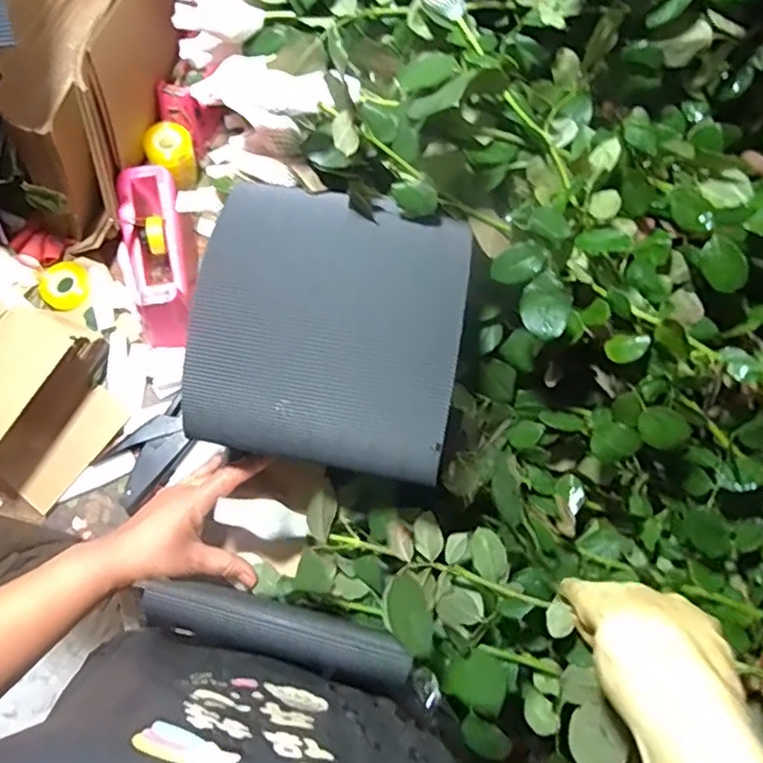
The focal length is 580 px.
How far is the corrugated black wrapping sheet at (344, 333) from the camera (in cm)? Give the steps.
Opposite edges: (191, 302), (460, 353)
Real size ≈ 22.4 cm
Size in pixels = √((460 − 191)² + (353 − 302)²) = 274 px
Depth = focal length × real size / size in pixels = 580 × 22.4 / 274 = 47.4 cm
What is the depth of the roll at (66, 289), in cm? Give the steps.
Opposite edges: (37, 286), (89, 286)
Real size ≈ 6.5 cm
Size in pixels = 89 − 37 = 52 px
Depth = focal length × real size / size in pixels = 580 × 6.5 / 52 = 72.5 cm
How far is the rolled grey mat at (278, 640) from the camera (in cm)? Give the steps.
Opposite edges: (141, 591), (412, 672)
Real size ≈ 22.6 cm
Size in pixels = √((412 − 141)² + (672 − 591)²) = 283 px
Depth = focal length × real size / size in pixels = 580 × 22.6 / 283 = 46.3 cm
